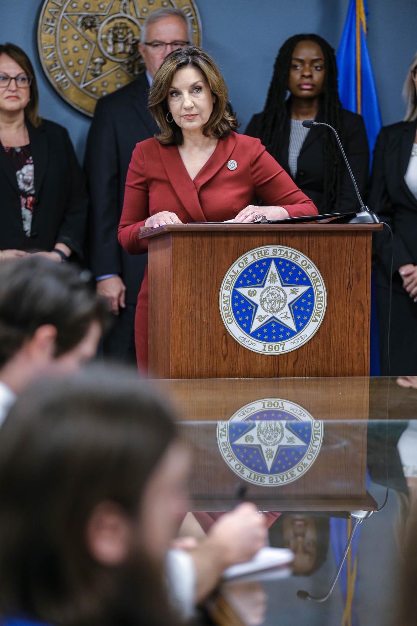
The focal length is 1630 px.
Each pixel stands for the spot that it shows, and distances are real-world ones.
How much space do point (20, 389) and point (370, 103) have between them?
732 cm

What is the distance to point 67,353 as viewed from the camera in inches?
90.2

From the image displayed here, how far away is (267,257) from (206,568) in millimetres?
2799

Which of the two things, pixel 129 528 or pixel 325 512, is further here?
pixel 325 512

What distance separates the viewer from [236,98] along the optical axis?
9656 millimetres

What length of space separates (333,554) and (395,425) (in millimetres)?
1494

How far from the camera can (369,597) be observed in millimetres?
1953

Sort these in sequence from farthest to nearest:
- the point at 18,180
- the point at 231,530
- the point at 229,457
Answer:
1. the point at 18,180
2. the point at 229,457
3. the point at 231,530

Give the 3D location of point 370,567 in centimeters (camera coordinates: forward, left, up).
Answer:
(211, -21, -33)

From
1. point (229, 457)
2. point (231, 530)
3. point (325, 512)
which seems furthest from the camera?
point (229, 457)

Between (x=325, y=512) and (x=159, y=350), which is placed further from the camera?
(x=159, y=350)

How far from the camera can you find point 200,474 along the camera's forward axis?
115 inches

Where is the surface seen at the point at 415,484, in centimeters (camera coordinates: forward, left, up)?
(287, -36, -30)

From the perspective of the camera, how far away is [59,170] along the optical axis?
8266 millimetres

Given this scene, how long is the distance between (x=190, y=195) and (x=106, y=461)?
4.36m

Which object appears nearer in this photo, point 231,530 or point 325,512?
point 231,530

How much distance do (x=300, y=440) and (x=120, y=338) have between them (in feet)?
17.2

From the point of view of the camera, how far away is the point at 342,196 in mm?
8164

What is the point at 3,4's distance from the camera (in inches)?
362

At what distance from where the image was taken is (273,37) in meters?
9.68

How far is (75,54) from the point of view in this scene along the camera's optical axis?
9.37 metres

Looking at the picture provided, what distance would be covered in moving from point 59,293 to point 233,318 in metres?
2.42

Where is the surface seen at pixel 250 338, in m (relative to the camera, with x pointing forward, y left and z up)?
(4.58, -0.12, -0.07)
